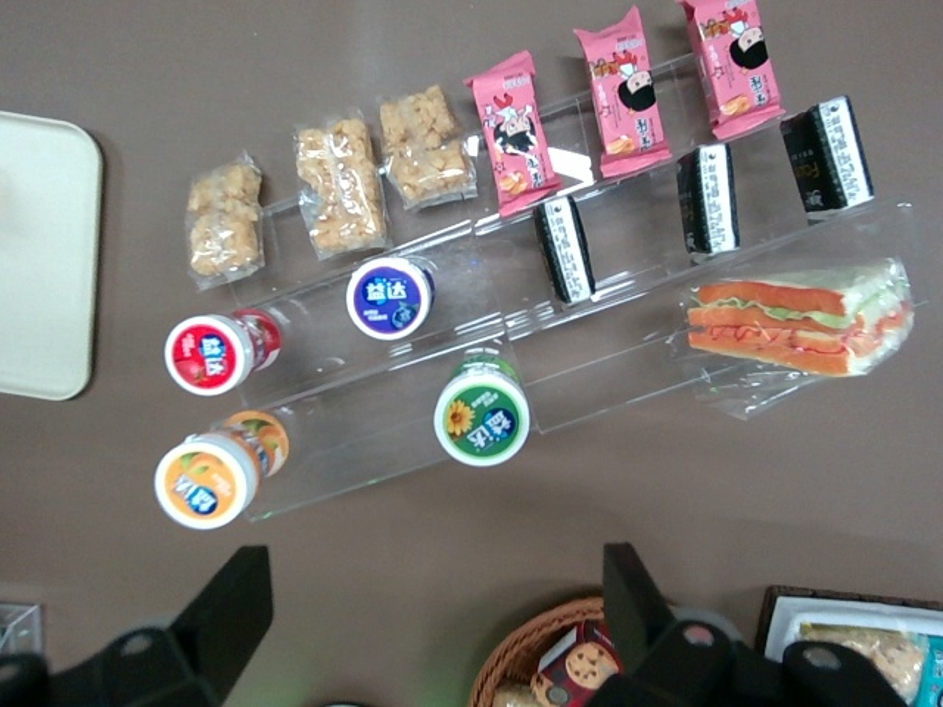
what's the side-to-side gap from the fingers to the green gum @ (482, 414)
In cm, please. 1 centimeter to the right
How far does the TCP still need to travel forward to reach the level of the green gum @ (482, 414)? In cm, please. 17 centimeters
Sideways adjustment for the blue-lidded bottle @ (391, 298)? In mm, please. 49 millimeters to the left
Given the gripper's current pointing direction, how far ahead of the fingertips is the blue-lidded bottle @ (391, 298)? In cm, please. 23 centimeters
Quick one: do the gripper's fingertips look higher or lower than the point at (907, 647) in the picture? higher
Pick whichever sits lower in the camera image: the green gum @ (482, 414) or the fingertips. the fingertips
